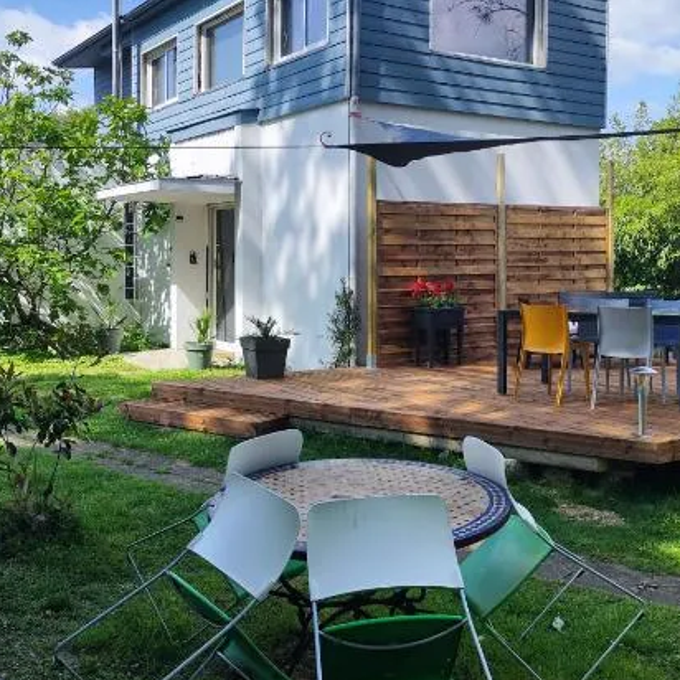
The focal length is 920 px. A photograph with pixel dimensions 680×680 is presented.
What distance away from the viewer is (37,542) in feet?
14.9

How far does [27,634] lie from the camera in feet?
11.7

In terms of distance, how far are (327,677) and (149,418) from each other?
5.73 m

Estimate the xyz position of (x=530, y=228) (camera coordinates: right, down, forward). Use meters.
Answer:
(2.21, -1.30, 10.62)

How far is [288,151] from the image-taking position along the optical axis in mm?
10603

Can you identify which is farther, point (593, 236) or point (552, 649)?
point (593, 236)

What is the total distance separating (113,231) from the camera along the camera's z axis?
13.3 m

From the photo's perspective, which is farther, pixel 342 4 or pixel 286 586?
pixel 342 4

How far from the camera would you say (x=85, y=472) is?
625 centimetres

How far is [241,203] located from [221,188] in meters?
0.31

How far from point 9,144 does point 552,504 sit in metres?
9.87

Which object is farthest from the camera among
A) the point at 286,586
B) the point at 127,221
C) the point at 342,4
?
the point at 127,221

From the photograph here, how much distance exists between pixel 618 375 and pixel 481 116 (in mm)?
3404

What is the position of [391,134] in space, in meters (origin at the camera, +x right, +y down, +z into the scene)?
(0.53, -2.11, 9.32)

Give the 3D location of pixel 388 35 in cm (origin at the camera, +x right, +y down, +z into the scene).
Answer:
(51, -321, 957)

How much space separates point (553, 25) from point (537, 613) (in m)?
8.69

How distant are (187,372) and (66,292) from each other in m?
2.89

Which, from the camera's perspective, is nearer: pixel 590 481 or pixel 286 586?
pixel 286 586

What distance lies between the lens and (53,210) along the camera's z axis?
41.3 ft

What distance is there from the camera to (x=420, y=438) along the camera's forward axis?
6.74m

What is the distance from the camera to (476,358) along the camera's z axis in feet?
33.5

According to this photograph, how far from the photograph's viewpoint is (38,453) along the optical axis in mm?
6896

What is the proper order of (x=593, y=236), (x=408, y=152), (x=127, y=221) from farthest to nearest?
(x=127, y=221), (x=593, y=236), (x=408, y=152)
